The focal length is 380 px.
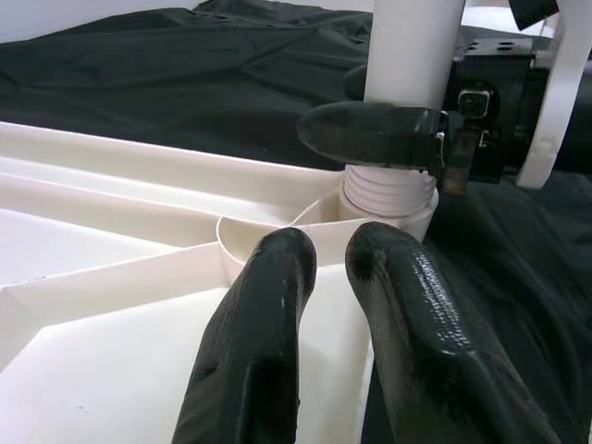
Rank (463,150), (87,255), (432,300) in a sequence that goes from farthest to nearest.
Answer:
1. (87,255)
2. (463,150)
3. (432,300)

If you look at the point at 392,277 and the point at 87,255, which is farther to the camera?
the point at 87,255

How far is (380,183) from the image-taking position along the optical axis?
0.174 metres

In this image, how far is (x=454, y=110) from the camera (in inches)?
6.05

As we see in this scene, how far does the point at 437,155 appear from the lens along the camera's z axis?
0.144m

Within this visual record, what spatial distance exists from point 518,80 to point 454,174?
40 millimetres

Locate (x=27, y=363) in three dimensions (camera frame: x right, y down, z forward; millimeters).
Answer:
(-108, 57, 150)

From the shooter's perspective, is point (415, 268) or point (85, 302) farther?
point (85, 302)

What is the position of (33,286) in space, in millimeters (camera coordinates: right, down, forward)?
(-106, 26, 151)

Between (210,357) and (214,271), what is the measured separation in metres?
0.113

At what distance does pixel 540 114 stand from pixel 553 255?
0.124 m

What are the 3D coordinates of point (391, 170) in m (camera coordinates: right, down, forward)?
(0.042, -0.022, 0.169)

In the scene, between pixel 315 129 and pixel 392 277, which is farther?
pixel 315 129

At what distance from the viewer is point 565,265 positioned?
0.710ft

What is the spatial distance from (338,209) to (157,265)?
9.7cm

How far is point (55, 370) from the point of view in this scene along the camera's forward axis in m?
0.146

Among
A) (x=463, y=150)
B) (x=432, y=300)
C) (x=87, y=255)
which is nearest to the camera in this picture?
(x=432, y=300)

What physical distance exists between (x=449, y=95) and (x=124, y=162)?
200mm

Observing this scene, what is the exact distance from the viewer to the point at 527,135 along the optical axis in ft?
0.462

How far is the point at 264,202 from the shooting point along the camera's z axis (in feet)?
0.756

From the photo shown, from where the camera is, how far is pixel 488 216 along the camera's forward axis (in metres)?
0.244

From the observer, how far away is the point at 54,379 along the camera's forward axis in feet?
0.470

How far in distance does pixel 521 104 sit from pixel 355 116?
6.1cm
